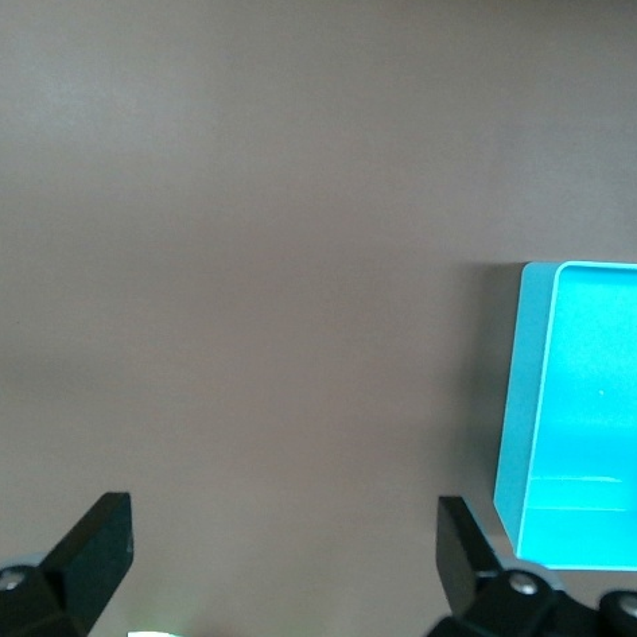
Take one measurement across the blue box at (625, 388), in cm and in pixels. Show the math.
Actual span ≈ 32.6 cm
Edge pixels: (620, 569), (630, 265)
Span in the image = sqrt((630 - 620)^2 + (569 - 265)^2) = 304 px
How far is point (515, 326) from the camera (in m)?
0.589
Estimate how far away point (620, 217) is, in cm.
56.7
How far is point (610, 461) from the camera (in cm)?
62.7
